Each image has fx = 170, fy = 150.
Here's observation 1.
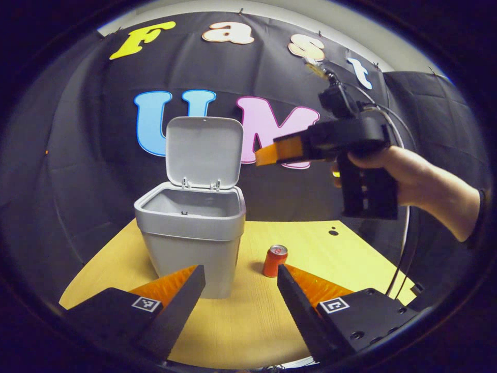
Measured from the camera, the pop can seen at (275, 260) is 430 mm away.
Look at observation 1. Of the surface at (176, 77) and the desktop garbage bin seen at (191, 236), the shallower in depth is the desktop garbage bin seen at (191, 236).
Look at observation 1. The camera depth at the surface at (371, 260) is 524 mm.
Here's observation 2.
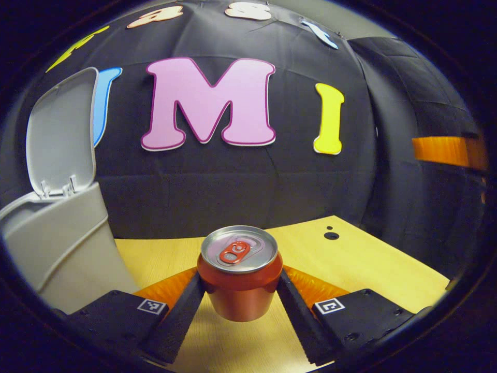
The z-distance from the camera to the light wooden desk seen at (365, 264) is 346 mm.
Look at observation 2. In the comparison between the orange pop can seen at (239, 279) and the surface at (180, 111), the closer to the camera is the orange pop can seen at (239, 279).
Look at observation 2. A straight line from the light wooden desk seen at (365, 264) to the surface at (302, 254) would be 212 mm long.
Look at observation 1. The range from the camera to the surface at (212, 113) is 559 mm.
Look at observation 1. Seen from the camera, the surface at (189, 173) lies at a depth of 404 mm.
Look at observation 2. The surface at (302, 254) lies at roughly 425 mm from the camera.
